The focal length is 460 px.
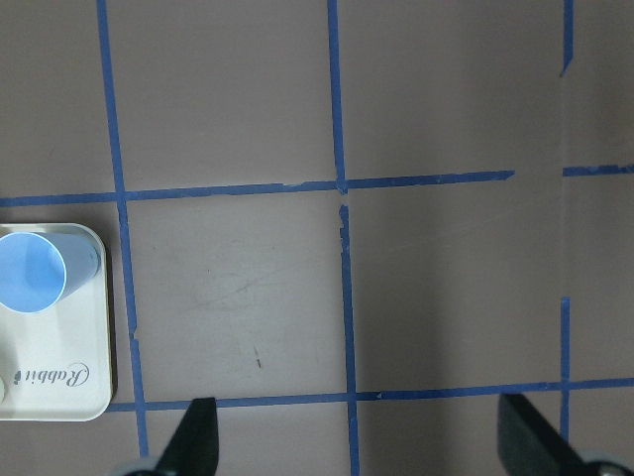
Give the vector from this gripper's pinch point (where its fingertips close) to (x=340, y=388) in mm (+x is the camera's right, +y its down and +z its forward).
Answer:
(10, 113, 361)

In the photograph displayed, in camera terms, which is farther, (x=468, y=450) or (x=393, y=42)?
(x=468, y=450)

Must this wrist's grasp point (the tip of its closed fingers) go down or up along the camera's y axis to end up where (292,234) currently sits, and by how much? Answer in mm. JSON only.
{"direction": "up", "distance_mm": 62}

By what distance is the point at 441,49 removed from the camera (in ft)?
1.574

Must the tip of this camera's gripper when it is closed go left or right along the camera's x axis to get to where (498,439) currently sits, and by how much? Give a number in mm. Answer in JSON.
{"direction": "right", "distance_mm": 45}

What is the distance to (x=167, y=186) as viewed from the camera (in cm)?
49.7

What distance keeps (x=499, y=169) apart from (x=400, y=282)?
0.162 meters

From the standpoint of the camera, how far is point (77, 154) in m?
0.494

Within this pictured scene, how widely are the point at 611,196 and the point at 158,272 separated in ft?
1.650

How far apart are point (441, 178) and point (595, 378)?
0.950 ft

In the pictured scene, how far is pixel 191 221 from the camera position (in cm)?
50.2

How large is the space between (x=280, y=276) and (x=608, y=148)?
0.380 meters

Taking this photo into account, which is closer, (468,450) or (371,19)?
(371,19)

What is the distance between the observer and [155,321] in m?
0.514

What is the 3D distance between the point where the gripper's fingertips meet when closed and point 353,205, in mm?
351

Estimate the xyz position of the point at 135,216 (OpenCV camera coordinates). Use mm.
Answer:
(-204, -23, 501)

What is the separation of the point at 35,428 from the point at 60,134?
0.339m

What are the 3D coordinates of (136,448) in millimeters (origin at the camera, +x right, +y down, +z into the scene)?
(-215, 246, 532)

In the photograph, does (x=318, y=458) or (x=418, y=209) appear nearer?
(x=418, y=209)

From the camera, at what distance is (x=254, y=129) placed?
1.608 feet

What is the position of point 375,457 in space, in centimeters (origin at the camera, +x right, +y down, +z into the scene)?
(6.3, 25.5, 53.0)

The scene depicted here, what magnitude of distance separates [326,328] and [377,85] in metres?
0.270

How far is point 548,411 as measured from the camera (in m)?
0.523

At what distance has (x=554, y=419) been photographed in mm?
524

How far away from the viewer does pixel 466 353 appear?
20.30 inches
